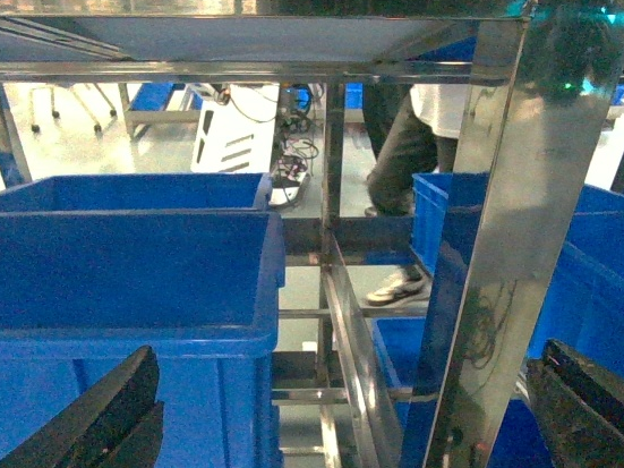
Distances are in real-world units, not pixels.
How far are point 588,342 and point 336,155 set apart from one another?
23.82 inches

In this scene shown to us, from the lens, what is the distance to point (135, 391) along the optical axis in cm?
8.7

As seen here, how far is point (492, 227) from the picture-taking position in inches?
7.16

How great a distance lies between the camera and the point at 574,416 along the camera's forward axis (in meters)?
0.088

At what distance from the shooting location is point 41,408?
0.335m

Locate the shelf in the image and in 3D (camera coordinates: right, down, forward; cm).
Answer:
(490, 260), at (7.4, 1.1, 18.9)

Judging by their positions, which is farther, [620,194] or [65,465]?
[620,194]

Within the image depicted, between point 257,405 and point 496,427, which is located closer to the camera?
point 496,427

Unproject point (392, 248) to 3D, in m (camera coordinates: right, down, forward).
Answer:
(0.183, 0.034, 1.045)

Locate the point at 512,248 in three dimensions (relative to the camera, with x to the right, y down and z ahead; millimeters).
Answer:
(82, 6, 186)

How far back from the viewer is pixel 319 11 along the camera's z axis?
138mm

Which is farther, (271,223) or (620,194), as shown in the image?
(620,194)

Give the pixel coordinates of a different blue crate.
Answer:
(107, 271)

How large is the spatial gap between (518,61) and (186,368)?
28.0 centimetres

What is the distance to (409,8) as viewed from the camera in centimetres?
13.6

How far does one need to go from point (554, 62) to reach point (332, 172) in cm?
82.0

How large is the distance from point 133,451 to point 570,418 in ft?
0.278

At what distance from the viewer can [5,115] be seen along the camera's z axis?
2.961 ft

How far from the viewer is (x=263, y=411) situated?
36.4 cm
